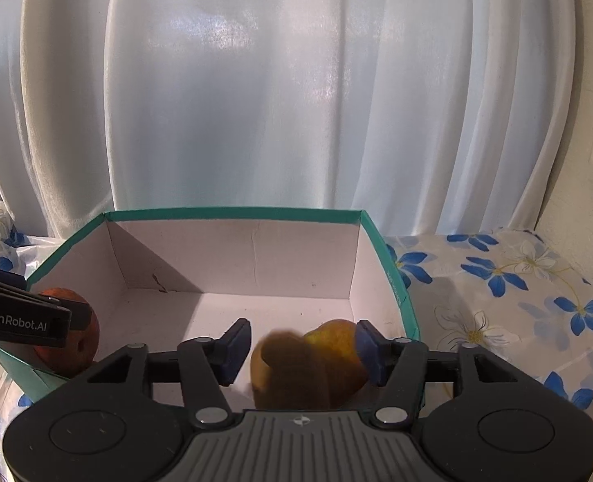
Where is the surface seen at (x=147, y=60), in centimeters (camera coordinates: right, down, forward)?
(-17.6, -21.6, 28.4)

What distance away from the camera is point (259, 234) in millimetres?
293

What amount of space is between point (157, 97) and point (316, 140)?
0.21 m

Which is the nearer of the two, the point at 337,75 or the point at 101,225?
the point at 101,225

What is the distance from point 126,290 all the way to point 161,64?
0.28 metres

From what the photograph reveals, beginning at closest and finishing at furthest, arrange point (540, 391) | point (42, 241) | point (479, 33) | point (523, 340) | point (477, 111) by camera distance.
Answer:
point (540, 391)
point (523, 340)
point (479, 33)
point (477, 111)
point (42, 241)

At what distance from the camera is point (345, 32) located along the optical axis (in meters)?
0.30

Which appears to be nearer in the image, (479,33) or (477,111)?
(479,33)

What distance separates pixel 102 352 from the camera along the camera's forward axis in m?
0.25

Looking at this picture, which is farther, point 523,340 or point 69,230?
point 69,230

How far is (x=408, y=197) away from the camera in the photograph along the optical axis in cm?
42.1

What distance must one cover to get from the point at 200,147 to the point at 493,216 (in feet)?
1.57

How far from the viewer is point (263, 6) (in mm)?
278

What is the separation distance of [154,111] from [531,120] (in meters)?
0.55

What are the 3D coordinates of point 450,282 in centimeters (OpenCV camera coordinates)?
(19.5, 5.1, 34.9)

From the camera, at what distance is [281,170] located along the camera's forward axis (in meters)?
0.39

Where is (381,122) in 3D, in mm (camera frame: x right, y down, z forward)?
(108, -153, 360)

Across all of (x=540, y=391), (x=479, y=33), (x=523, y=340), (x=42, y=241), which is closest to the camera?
(x=540, y=391)

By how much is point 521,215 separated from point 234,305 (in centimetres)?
50.7

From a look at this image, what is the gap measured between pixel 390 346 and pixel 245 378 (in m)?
0.17

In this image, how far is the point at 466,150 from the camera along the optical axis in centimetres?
37.2

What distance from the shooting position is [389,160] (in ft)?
1.27

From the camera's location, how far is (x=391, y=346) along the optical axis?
9.5cm
